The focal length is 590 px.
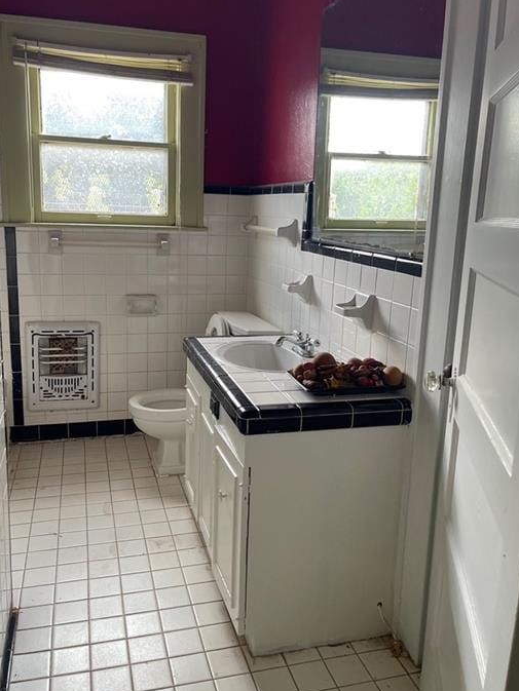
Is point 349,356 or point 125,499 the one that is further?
point 125,499

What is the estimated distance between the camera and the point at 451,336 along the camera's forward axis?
1620mm

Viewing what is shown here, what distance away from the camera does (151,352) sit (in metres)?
3.57

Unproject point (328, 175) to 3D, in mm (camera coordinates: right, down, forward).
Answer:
(296, -734, 2518)

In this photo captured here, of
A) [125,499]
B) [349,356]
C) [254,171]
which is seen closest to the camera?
[349,356]

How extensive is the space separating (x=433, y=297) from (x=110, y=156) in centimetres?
227

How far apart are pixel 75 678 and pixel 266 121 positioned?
9.06 ft

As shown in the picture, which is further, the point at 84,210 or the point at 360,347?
the point at 84,210

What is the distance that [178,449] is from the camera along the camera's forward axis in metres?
3.12

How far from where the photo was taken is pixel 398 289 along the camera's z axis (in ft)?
6.42

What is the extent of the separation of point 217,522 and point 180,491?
857 mm

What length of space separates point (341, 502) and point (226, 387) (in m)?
0.52

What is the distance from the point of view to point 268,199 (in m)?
3.22

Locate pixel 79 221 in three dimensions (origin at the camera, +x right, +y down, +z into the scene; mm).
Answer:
(-1025, -709, 3315)

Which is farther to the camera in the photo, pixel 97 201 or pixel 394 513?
pixel 97 201

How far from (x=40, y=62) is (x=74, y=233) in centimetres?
90

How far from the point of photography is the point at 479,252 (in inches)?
52.7

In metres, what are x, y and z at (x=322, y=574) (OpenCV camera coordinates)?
(0.20, 0.74, 1.93)

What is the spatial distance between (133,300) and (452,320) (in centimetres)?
225

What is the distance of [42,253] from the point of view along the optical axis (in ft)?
10.7

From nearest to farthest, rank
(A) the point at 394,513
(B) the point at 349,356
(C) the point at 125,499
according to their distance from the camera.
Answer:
1. (A) the point at 394,513
2. (B) the point at 349,356
3. (C) the point at 125,499

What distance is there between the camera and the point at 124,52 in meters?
3.11

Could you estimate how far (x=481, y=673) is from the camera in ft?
3.69
